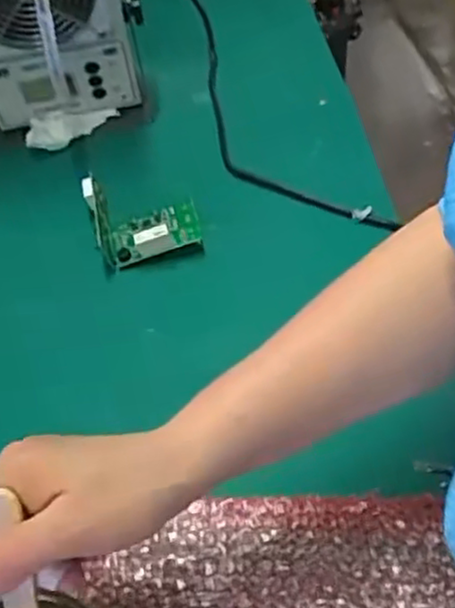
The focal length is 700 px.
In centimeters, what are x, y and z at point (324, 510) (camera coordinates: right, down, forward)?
(6.2, 13.2, 44.0)

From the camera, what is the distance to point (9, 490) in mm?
310

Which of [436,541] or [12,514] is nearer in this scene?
[12,514]

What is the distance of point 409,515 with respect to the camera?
431 millimetres

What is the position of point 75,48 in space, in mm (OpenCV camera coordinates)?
(-142, -240, 677)

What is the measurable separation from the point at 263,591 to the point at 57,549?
15.9cm

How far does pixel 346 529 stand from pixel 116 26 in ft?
1.643

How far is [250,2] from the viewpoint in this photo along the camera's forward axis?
1.248 m

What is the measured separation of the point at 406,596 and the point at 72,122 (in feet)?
1.850

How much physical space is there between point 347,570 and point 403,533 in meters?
0.042

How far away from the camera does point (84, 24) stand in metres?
0.654

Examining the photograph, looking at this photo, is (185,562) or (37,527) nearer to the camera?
(37,527)

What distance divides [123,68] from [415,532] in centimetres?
52.2

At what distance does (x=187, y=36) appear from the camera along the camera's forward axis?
753mm

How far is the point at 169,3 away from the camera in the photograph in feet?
2.434

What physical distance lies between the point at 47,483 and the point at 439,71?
2.010 m

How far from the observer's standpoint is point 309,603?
40.4 cm

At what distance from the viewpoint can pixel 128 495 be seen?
1.004 feet

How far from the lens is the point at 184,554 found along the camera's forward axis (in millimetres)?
431

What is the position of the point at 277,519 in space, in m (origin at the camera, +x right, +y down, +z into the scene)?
(0.032, 0.137, 0.440)
